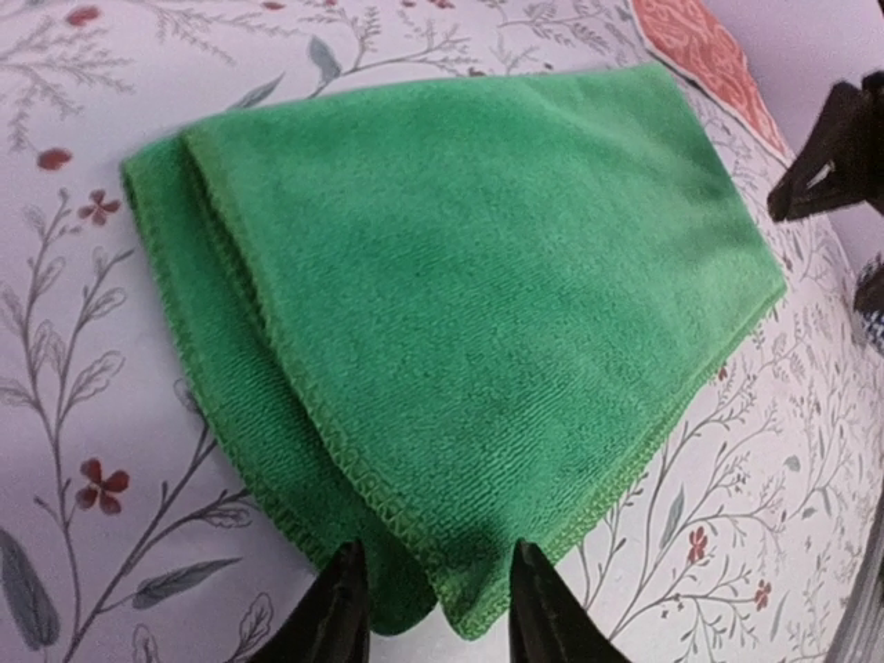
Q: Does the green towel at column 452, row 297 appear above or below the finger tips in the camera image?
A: above
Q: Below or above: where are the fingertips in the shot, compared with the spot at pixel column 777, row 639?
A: above
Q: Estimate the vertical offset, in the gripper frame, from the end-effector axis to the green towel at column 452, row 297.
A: 0.039 meters up
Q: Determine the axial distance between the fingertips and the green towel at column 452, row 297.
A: about 0.056 meters
